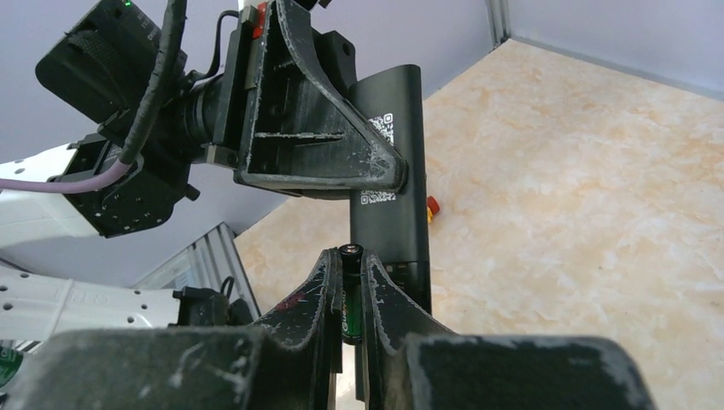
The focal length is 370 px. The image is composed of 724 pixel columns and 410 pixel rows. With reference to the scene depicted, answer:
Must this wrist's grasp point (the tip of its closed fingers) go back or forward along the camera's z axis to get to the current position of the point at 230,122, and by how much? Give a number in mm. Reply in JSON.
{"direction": "forward", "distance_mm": 42}

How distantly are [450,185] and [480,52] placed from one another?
414 mm

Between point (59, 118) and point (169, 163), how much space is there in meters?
0.408

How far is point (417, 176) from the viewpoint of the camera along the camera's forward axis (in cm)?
15.9

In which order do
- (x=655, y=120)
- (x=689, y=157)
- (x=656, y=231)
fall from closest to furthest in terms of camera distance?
(x=656, y=231)
(x=689, y=157)
(x=655, y=120)

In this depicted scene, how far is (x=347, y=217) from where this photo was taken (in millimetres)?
634

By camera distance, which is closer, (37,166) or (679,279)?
(37,166)

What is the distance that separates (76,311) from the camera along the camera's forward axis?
372mm

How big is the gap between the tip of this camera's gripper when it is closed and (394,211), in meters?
0.028

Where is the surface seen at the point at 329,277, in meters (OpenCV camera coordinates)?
(-0.010, 0.021, 0.110)

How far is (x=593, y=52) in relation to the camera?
64.9 centimetres

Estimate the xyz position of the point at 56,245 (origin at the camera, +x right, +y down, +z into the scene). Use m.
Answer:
(-0.525, 0.065, 0.627)

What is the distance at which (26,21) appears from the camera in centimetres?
46.0

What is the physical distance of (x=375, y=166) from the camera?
157 mm

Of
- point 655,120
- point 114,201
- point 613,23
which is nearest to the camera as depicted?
point 114,201

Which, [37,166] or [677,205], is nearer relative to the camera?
[37,166]

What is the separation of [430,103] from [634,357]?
0.533 metres

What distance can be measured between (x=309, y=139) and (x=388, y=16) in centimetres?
60.3

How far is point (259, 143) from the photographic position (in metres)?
0.185

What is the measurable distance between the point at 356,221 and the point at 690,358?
1.274ft

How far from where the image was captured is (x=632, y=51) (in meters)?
0.592

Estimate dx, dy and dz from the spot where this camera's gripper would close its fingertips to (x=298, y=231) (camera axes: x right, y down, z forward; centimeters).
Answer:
(-11.0, 2.3, 50.9)

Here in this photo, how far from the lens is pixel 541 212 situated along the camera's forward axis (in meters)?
0.502

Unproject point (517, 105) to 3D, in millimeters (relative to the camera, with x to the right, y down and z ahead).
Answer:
(272, -178, 643)

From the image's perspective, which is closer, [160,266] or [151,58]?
[151,58]

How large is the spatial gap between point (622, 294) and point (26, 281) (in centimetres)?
62.0

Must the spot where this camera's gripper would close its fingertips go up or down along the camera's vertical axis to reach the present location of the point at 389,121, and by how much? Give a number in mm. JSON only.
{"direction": "up", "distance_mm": 59}
